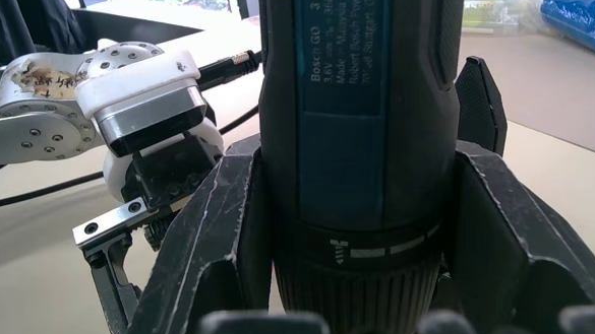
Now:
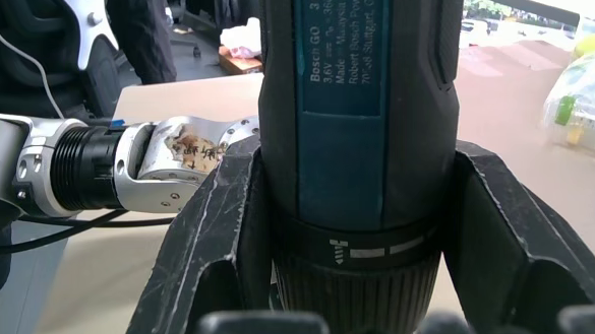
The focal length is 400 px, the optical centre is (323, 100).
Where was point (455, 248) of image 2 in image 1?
on the gripper
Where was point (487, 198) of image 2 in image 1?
on the gripper
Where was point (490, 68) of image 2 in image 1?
hidden
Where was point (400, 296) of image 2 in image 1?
on the gripper
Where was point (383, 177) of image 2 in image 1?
on the gripper
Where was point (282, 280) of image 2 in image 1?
on the gripper
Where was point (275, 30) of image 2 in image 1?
on the gripper
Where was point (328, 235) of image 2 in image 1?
on the gripper
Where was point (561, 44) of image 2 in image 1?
out of view
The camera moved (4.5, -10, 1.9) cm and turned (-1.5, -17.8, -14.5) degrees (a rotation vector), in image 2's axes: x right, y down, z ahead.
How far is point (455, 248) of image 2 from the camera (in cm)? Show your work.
Same point in image 1: it moves with the camera, so can't triangulate
Depth by eye ~ 7.8 cm
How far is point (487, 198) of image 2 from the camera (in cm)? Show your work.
Same point in image 1: it moves with the camera, so can't triangulate
Depth by eye ~ 6.5 cm
